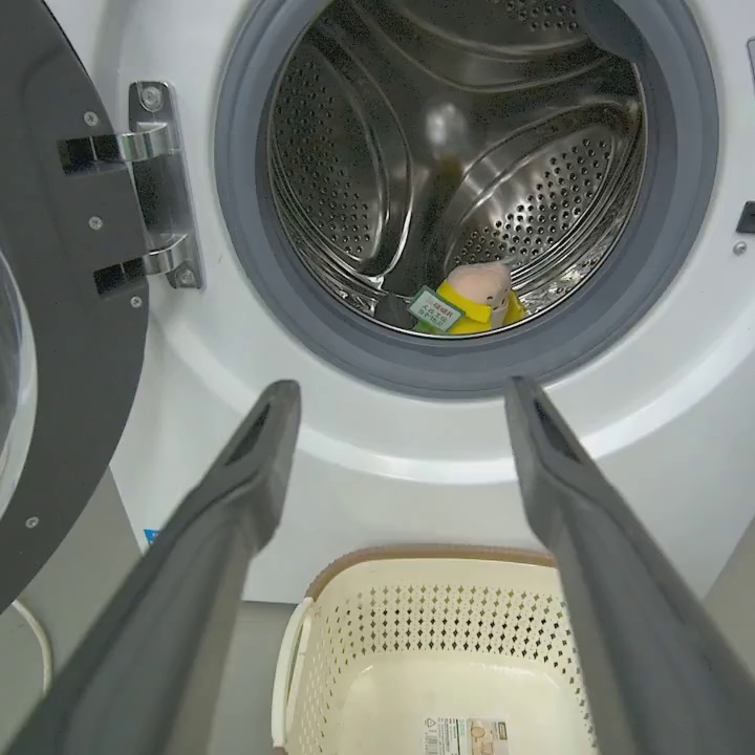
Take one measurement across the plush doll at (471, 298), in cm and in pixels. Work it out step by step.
Real size ≈ 10.3 cm
Edge pixels: (416, 316), (510, 287)
Apparent size = √((510 − 416)² + (316 − 287)²) = 98 px
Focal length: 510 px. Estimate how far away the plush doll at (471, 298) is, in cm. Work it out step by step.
Distance from the camera = focal length × real size / apparent size = 510 × 10.3 / 98 = 53.6 cm
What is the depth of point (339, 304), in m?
0.48
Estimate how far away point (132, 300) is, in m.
0.34
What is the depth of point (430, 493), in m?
0.47
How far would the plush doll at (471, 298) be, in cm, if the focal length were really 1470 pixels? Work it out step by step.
Distance from the camera = focal length × real size / apparent size = 1470 × 10.3 / 98 = 154.5 cm
